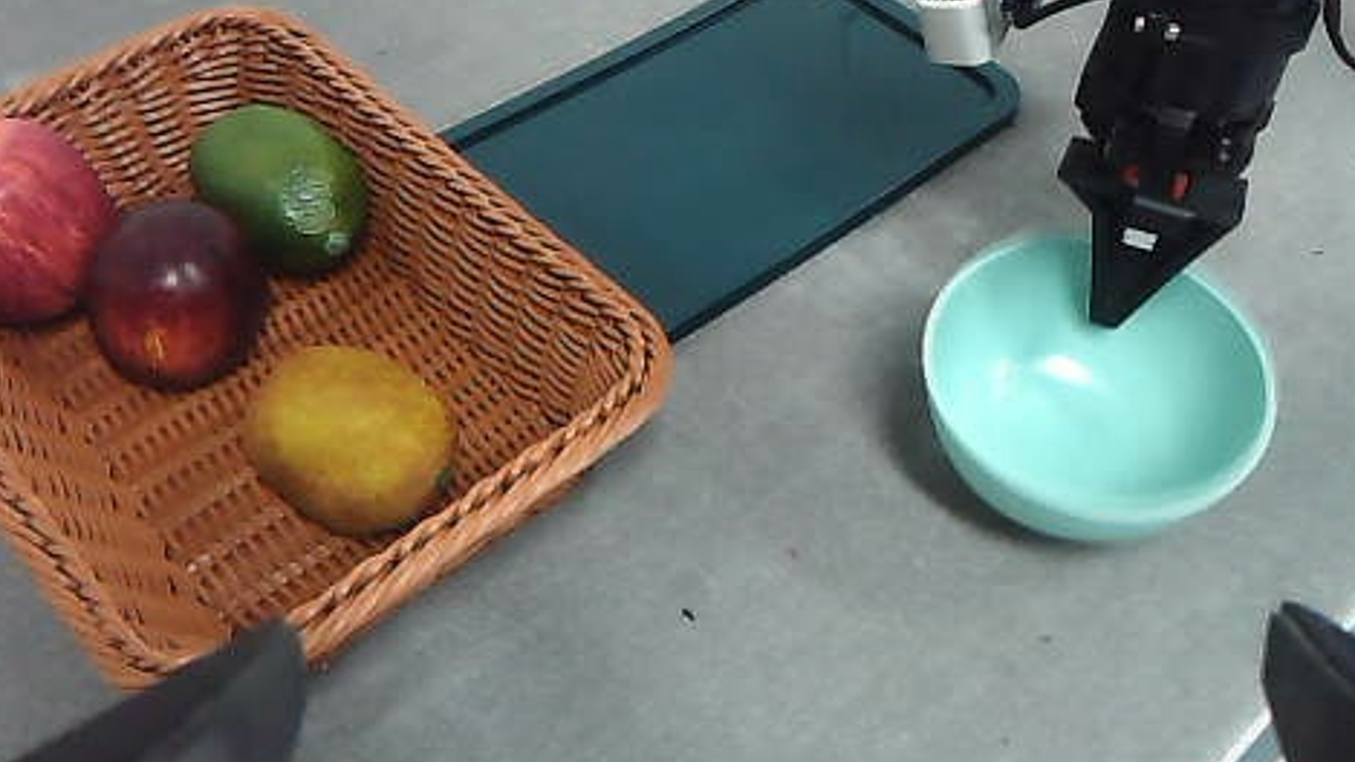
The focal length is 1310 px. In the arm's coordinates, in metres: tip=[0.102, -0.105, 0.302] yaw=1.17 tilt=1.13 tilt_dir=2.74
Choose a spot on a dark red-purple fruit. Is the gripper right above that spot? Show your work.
Dark red-purple fruit: pixel (171, 290)
Going straight down, the gripper lands: below the picture
Offset right in the picture: about -0.218 m
Offset up in the picture: about 0.268 m
Picture right, in the arm's axes = (cos(yaw), sin(yaw)) = (cos(1.17), sin(1.17)) = (0.390, 0.921)
Picture up, in the arm's axes = (-sin(yaw), cos(yaw)) = (-0.921, 0.390)
Move = offset right * picture right + offset up * picture up = -0.218 * (0.390, 0.921) + 0.268 * (-0.921, 0.390) = (-0.332, -0.096) m
New position = tip + move = (0.102, -0.105) + (-0.332, -0.096) = (-0.230, -0.201) m
Length of the move = sqrt((-0.332)^2 + (-0.096)^2) = 0.346 m
Lined up (within 0.02 m)? 0.346 >= 0.02, so no
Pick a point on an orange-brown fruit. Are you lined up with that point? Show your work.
Orange-brown fruit: pixel (353, 437)
Going straight down, the gripper lands: below the picture
Offset right in the picture: about -0.145 m
Offset up in the picture: about 0.210 m
Picture right, in the arm's axes = (cos(yaw), sin(yaw)) = (cos(1.17), sin(1.17)) = (0.390, 0.921)
Picture up, in the arm's axes = (-sin(yaw), cos(yaw)) = (-0.921, 0.390)
Move = offset right * picture right + offset up * picture up = -0.145 * (0.390, 0.921) + 0.210 * (-0.921, 0.390) = (-0.250, -0.052) m
New position = tip + move = (0.102, -0.105) + (-0.250, -0.052) = (-0.148, -0.157) m
Length of the move = sqrt((-0.250)^2 + (-0.052)^2) = 0.255 m
Lined up (within 0.02 m)? 0.255 >= 0.02, so no
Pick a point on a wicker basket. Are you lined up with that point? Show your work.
Wicker basket: pixel (524, 318)
Going straight down, the gripper lands: below the picture
Offset right in the picture: about -0.102 m
Offset up in the picture: about 0.278 m
Picture right, in the arm's axes = (cos(yaw), sin(yaw)) = (cos(1.17), sin(1.17)) = (0.390, 0.921)
Picture up, in the arm's axes = (-sin(yaw), cos(yaw)) = (-0.921, 0.390)
Move = offset right * picture right + offset up * picture up = -0.102 * (0.390, 0.921) + 0.278 * (-0.921, 0.390) = (-0.296, 0.014) m
New position = tip + move = (0.102, -0.105) + (-0.296, 0.014) = (-0.194, -0.091) m
Length of the move = sqrt((-0.296)^2 + 0.014^2) = 0.296 m
Lined up (within 0.02 m)? 0.296 >= 0.02, so no
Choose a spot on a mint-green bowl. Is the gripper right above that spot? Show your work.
Mint-green bowl: pixel (1102, 422)
Going straight down, the gripper lands: below the picture
Offset right in the picture: about 0.115 m
Offset up in the picture: about 0.260 m
Picture right, in the arm's axes = (cos(yaw), sin(yaw)) = (cos(1.17), sin(1.17)) = (0.390, 0.921)
Picture up, in the arm's axes = (-sin(yaw), cos(yaw)) = (-0.921, 0.390)
Move = offset right * picture right + offset up * picture up = 0.115 * (0.390, 0.921) + 0.260 * (-0.921, 0.390) = (-0.195, 0.207) m
New position = tip + move = (0.102, -0.105) + (-0.195, 0.207) = (-0.093, 0.102) m
Length of the move = sqrt((-0.195)^2 + 0.207^2) = 0.284 m
Lined up (within 0.02 m)? 0.284 >= 0.02, so no
